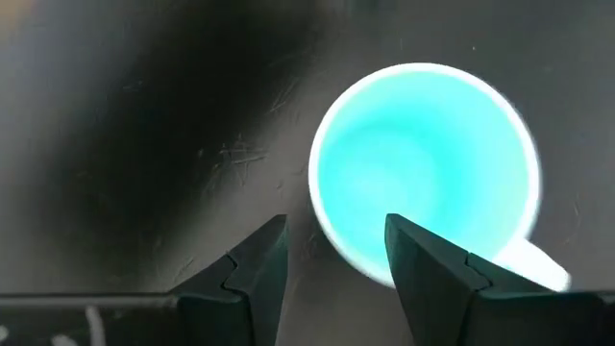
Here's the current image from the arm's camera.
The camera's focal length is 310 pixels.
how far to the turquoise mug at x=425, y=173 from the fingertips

11 cm

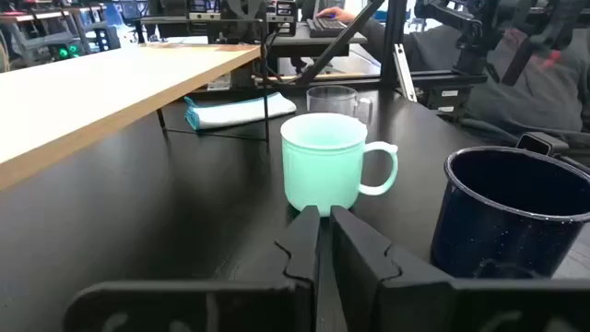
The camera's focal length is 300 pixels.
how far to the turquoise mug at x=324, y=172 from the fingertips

17 cm

